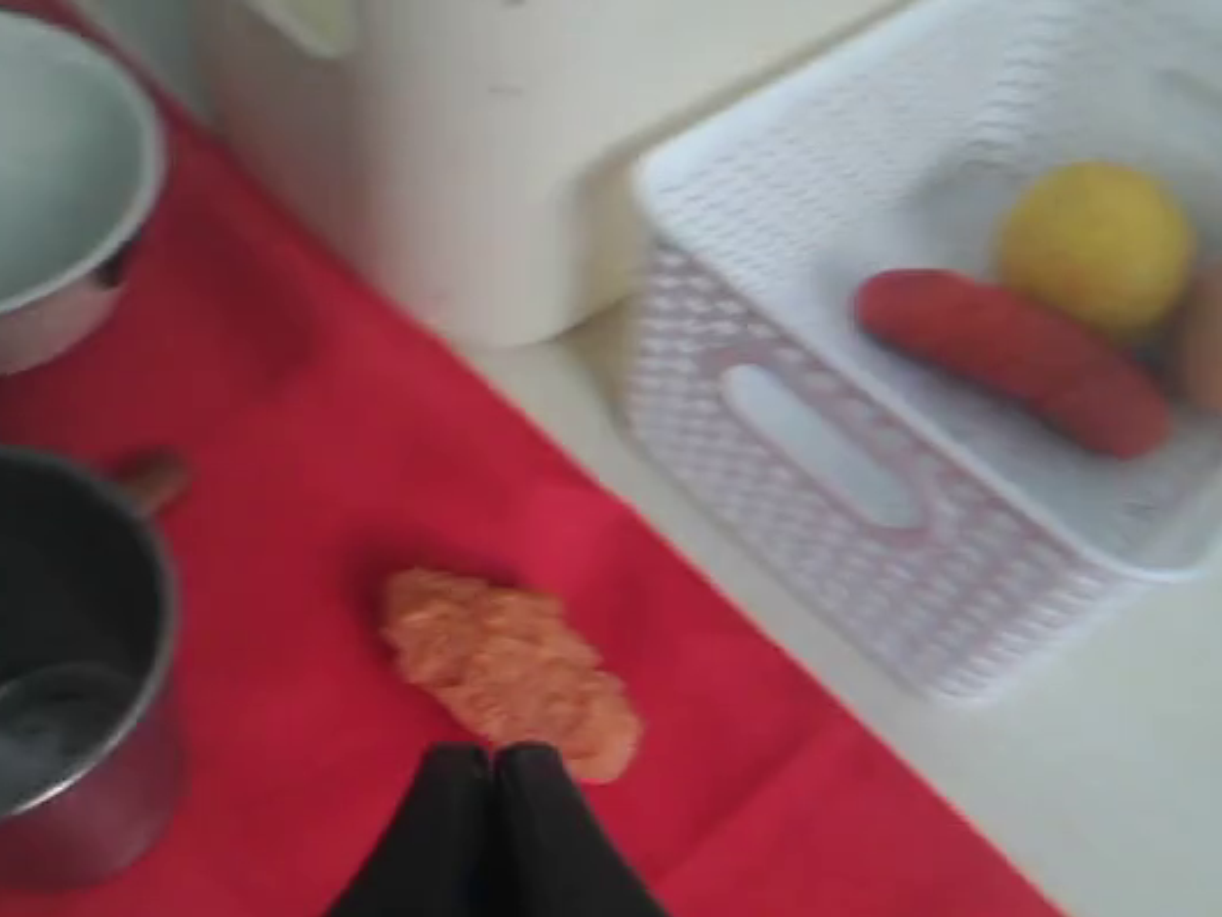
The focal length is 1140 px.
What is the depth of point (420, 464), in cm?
31.9
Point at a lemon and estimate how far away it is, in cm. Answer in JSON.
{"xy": [1098, 241], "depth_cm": 34.0}
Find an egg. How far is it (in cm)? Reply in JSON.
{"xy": [1200, 346], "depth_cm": 34.6}
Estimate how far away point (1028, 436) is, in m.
0.35
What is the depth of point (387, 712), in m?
0.28
